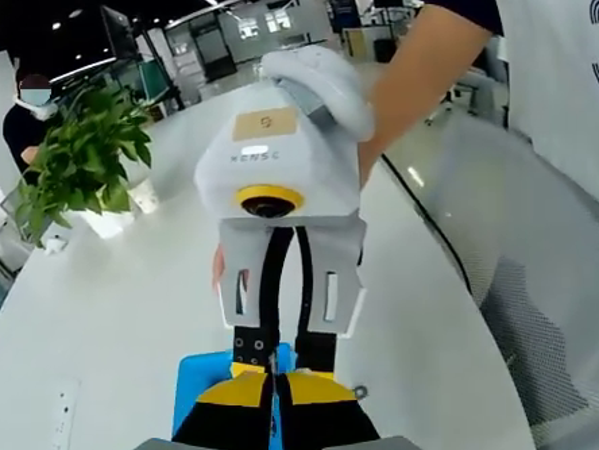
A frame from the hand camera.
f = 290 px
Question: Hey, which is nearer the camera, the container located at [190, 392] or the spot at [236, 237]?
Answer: Weighing the container located at [190, 392] against the spot at [236, 237] for camera distance, the nearer is the spot at [236, 237].

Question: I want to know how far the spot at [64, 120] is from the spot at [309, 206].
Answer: The spot at [64, 120] and the spot at [309, 206] sit about 25.1 inches from each other.

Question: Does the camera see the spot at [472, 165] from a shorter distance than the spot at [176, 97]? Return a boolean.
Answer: true

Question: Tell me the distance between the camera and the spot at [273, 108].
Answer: Measured from the camera, the spot at [273, 108] is 4.3 inches away.

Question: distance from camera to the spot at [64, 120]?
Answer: The camera sees the spot at [64, 120] at a depth of 17.0 inches.

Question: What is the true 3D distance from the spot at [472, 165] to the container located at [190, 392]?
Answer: Between the spot at [472, 165] and the container located at [190, 392], the distance is 17.1 inches.

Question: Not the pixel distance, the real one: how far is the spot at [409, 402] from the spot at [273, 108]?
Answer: Going straight from the spot at [409, 402] to the spot at [273, 108] covers 10.6 inches.

